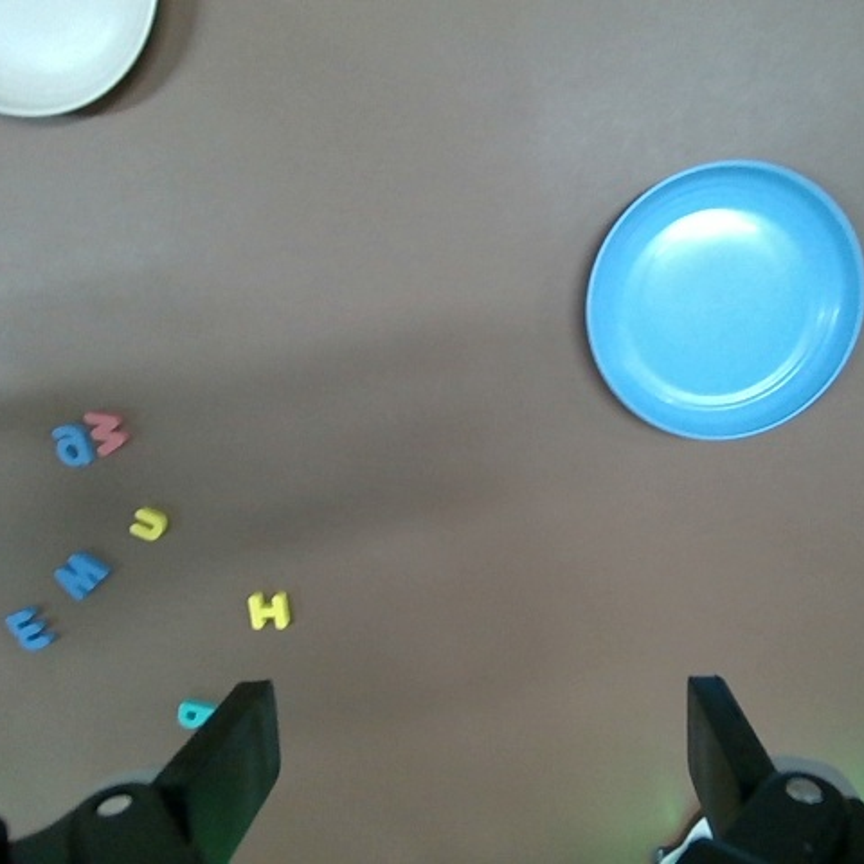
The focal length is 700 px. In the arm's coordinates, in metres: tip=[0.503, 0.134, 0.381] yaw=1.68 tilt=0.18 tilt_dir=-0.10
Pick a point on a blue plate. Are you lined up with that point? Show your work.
Blue plate: pixel (724, 297)
Spot straight below the gripper: (528, 368)
Gap right in the picture ≈ 0.145 m
Gap up in the picture ≈ 0.053 m
Picture right, in the arm's axes = (cos(yaw), sin(yaw)) = (cos(1.68), sin(1.68)) = (-0.109, 0.994)
Picture up, in the arm's axes = (-sin(yaw), cos(yaw)) = (-0.994, -0.109)
Move = gap right × picture right + gap up × picture up = 0.145 × (-0.109, 0.994) + 0.053 × (-0.994, -0.109) = (-0.068, 0.138) m
New position = tip + move = (0.503, 0.134) + (-0.068, 0.138) = (0.435, 0.272) m
Length of the move = √((-0.068)² + 0.138²) = 0.154 m
Lined up (within 0.02 m)? 0.154 ≥ 0.02, so no
